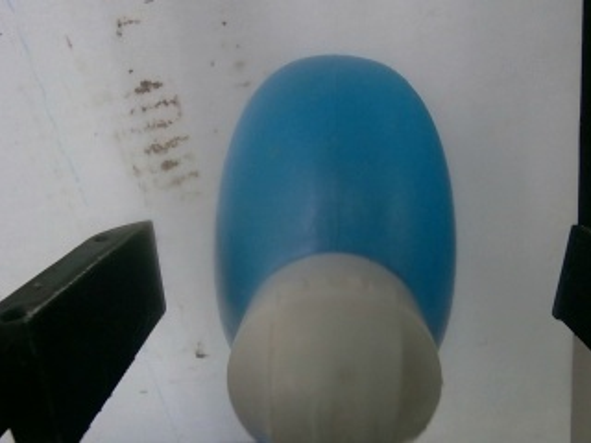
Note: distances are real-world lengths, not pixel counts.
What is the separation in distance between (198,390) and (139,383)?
0.144ft

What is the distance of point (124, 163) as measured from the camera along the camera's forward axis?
0.248 meters

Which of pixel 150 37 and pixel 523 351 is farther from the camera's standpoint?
pixel 523 351

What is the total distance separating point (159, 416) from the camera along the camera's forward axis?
31.0 cm

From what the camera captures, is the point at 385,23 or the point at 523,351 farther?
the point at 523,351

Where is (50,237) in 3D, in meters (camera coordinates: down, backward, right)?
(0.010, -0.268, -0.159)

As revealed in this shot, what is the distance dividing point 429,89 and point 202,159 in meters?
0.137

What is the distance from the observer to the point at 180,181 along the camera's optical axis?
249 millimetres

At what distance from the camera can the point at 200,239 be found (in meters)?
0.259

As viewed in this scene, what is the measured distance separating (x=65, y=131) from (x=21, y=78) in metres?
0.036

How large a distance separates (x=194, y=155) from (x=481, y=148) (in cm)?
16.8

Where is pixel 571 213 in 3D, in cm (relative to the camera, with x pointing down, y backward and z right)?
(-0.5, -23.3, 16.8)

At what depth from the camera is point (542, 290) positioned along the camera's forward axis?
25.1 centimetres

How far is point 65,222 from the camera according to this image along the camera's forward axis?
264 mm

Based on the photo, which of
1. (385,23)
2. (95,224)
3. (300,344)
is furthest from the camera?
(95,224)

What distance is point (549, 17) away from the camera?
0.201 meters

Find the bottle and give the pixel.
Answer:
[338,213]

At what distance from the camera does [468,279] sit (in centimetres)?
25.3
